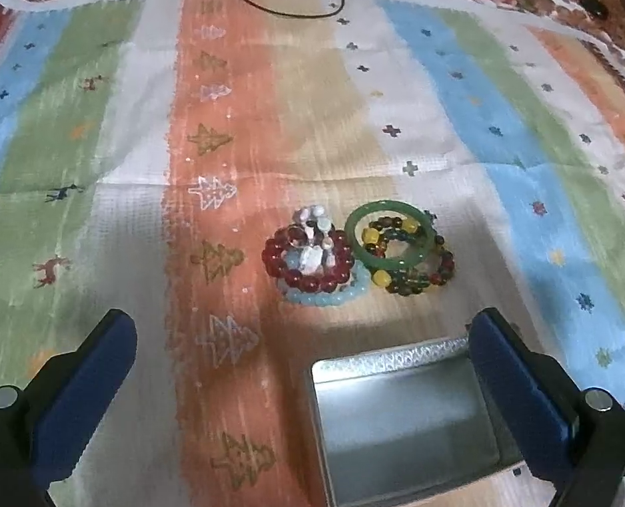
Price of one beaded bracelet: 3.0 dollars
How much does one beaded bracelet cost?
3.0 dollars

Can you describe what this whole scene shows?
Two dark gripper fingers reach in over a cloth with orange, green, blue, white and tan stripes, printed with small trees and other motifs. Near the middle is a pile of beaded bracelets in red, light blue and mixed colors, along with a smooth green bangle. A shallow silver metal tray or tin sits in front of them.

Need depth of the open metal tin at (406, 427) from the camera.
260 millimeters

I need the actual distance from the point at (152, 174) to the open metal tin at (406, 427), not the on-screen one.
287 millimeters

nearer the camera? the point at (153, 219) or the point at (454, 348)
the point at (454, 348)

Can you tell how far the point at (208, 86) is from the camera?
406 millimeters

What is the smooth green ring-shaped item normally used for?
Wearing on the wrist as jewelry

